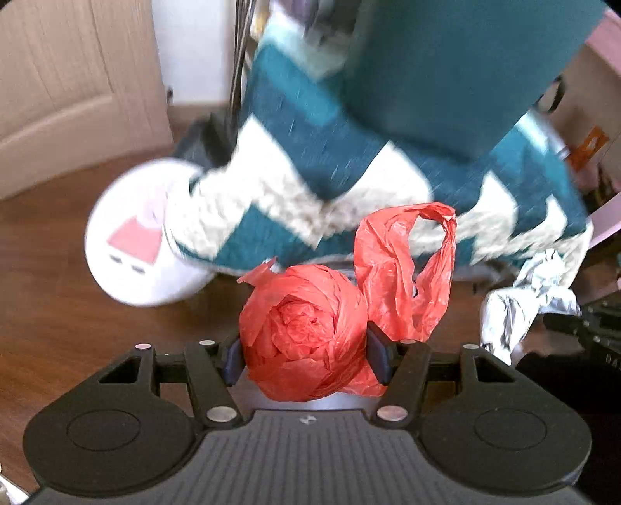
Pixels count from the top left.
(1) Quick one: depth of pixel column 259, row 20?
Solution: About 17.7 inches.
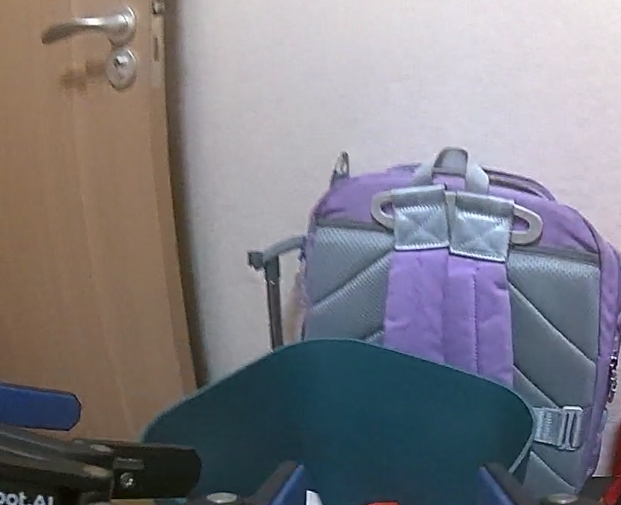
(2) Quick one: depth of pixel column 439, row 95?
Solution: About 24.5 inches.
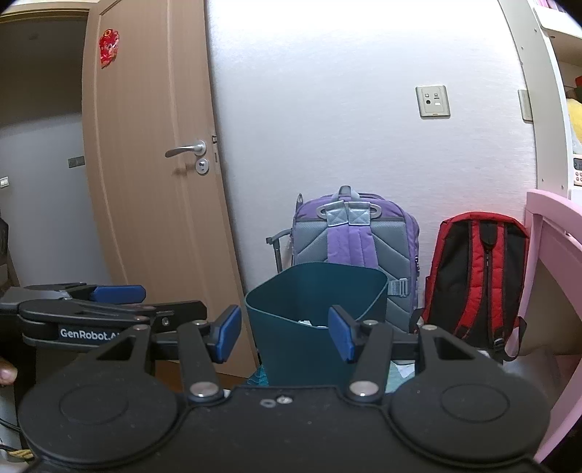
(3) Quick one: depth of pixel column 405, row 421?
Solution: About 1.7 inches.
